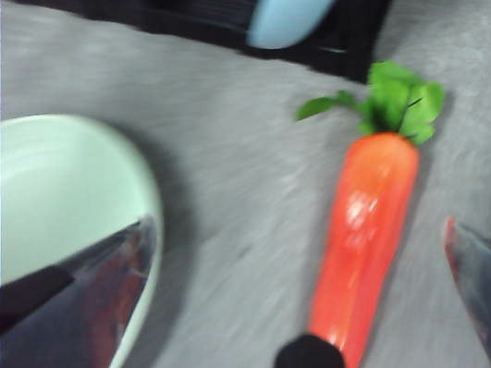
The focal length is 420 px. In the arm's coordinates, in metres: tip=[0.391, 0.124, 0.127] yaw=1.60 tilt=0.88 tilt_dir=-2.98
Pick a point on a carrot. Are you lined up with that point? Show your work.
Carrot: at (369, 233)
Where the gripper would land if it went straight down: (325, 276)
Gap right in the picture ≈ 0.022 m
Gap up in the picture ≈ 0.017 m
Picture right, in the arm's axes = (cos(yaw), sin(yaw)) = (cos(1.60), sin(1.60)) = (-0.029, 1.000)
Picture up, in the arm's axes = (-sin(yaw), cos(yaw)) = (-1.000, -0.029)
Move = gap right · picture right + gap up · picture up = 0.022 · (-0.029, 1.000) + 0.017 · (-1.000, -0.029) = (-0.018, 0.022) m
Target = tip + move = (0.391, 0.124) + (-0.018, 0.022) = (0.373, 0.146) m
Distance to move = √((-0.018)² + 0.022²) = 0.028 m
Lined up (within 0.02 m)? 0.028 ≥ 0.02, so no
